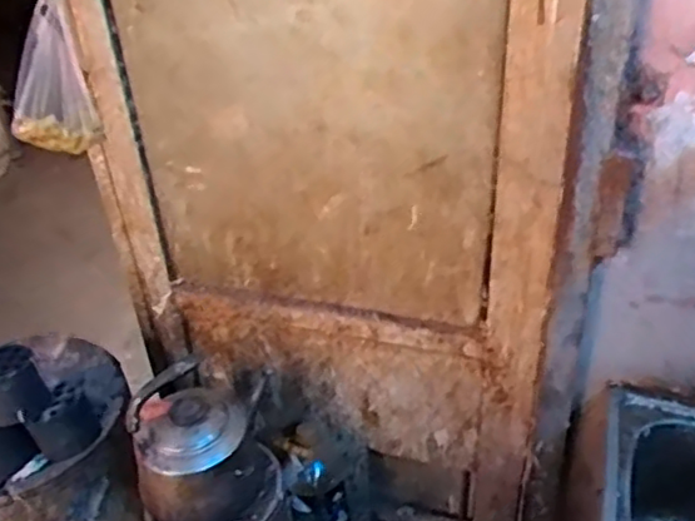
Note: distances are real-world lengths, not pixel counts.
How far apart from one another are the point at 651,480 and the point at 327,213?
631 mm

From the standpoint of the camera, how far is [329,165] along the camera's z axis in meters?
1.108

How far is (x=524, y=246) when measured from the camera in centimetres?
105.3

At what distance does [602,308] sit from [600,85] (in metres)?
0.310

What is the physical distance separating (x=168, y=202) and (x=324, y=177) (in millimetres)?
310

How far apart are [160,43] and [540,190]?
0.577 metres

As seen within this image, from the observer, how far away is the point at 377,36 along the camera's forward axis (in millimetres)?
1006

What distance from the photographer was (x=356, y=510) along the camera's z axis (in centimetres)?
152.9

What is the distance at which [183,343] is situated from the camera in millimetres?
1434

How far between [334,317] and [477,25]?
0.552 meters

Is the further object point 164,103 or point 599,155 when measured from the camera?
point 164,103

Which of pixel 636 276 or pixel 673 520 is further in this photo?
pixel 673 520

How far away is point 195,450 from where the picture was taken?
1152 mm

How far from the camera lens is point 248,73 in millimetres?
1073

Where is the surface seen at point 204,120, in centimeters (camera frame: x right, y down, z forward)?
(-21.9, -21.4, 114.3)

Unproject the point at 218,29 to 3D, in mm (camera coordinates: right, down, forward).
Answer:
(-181, -324, 1052)

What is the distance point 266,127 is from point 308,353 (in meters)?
0.449

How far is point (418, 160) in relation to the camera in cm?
107.9

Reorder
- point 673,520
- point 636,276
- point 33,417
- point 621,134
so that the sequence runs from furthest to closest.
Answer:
1. point 33,417
2. point 673,520
3. point 636,276
4. point 621,134

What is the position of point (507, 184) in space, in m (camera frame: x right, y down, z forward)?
(0.227, -0.107, 1.032)

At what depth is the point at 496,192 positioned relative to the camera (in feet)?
3.433

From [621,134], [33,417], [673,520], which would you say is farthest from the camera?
[33,417]

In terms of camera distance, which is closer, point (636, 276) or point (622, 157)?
point (622, 157)
